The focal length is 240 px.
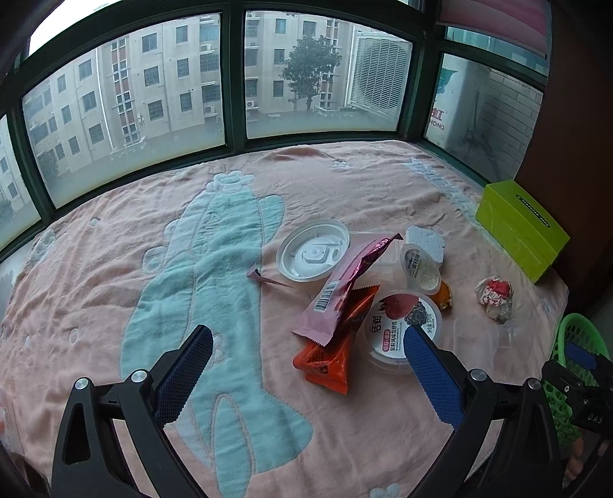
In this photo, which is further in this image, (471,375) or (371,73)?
(371,73)

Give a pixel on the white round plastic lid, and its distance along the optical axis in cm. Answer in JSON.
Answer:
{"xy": [312, 255], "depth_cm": 29.0}

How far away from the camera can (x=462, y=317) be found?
0.829 ft

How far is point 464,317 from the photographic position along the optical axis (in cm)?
25.3

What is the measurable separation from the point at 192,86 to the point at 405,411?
70.2 cm

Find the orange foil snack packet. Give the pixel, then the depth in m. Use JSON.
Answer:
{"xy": [331, 353], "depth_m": 0.179}

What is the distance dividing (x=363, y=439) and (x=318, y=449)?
0.137 ft

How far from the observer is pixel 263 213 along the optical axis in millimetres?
378

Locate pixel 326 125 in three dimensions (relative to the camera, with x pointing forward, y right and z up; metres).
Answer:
(0.637, 0.063, 0.416)

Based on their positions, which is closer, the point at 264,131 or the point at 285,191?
the point at 285,191

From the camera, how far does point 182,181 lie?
44.3 cm

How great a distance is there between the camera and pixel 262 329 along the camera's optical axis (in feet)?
0.789

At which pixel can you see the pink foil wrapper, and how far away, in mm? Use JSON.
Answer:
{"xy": [341, 291], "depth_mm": 195}

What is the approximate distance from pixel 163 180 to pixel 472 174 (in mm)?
880

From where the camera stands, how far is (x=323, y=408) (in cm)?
18.6

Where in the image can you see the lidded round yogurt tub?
(402,330)

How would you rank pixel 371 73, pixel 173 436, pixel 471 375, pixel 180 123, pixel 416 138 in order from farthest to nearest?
pixel 416 138 → pixel 371 73 → pixel 180 123 → pixel 173 436 → pixel 471 375

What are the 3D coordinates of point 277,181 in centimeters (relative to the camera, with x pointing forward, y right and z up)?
(44.8, -5.5, 15.7)

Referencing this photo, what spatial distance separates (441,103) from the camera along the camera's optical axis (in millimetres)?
741

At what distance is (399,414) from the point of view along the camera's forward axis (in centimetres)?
17.9

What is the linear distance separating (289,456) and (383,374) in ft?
0.402
